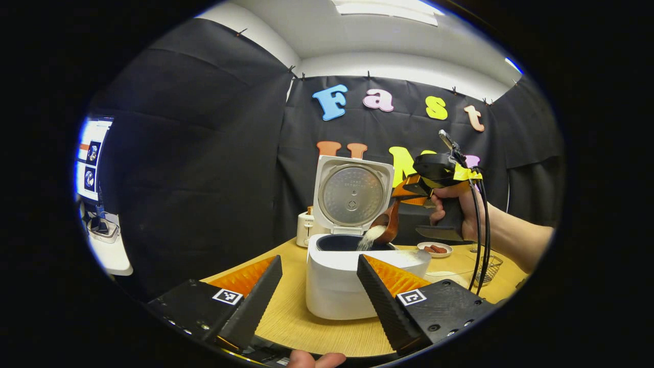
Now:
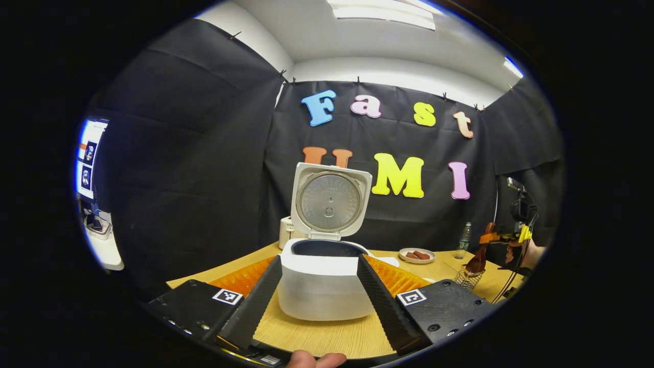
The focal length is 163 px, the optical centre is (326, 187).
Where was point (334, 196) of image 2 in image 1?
[358, 189]
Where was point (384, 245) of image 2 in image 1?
[402, 239]
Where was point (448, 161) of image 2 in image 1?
[462, 154]
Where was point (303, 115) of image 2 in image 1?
[315, 110]
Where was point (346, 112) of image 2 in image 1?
[358, 106]
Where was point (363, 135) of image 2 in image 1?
[376, 128]
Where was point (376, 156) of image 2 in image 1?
[391, 150]
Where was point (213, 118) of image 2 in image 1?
[224, 114]
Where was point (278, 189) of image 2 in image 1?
[292, 185]
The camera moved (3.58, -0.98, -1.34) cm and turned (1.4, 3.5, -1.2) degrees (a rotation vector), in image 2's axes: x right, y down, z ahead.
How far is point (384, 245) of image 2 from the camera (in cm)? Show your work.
Same point in image 1: (402, 239)
Lens distortion: too large to triangulate
Depth by eye: about 87.2 cm
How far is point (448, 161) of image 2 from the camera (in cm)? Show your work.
Same point in image 1: (462, 154)
Lens distortion: too large to triangulate
Depth by eye: about 86.0 cm
